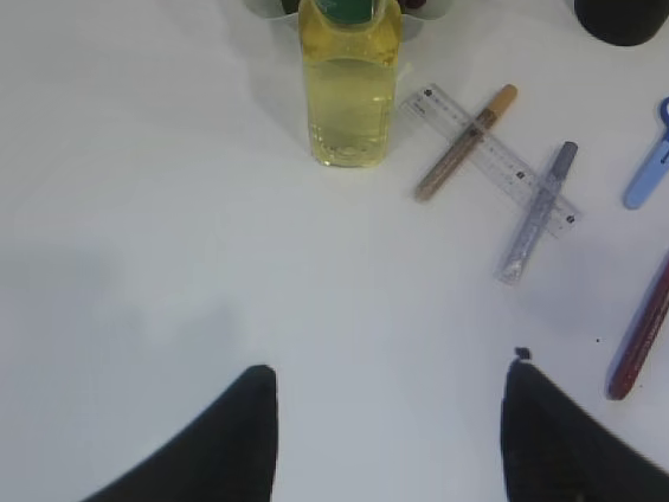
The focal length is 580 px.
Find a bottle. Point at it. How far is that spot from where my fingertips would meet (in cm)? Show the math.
Where the fingertips would meet: at (390, 404), depth ≈ 12.0 cm
Bottle: at (351, 24), depth ≈ 32.3 cm
Ahead = object depth − fingertip depth = 32.3 − 12.0 = 20.3 cm
Right of the fingertips ≈ -1.8 cm
Down from the fingertips ≈ -15.7 cm
Total distance = √(ahead² + right² + down²) = √(20.3² + (-1.8)² + (-15.7)²) = 25.7 cm
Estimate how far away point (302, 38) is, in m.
0.34
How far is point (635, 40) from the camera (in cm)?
50.8
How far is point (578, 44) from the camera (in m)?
0.51
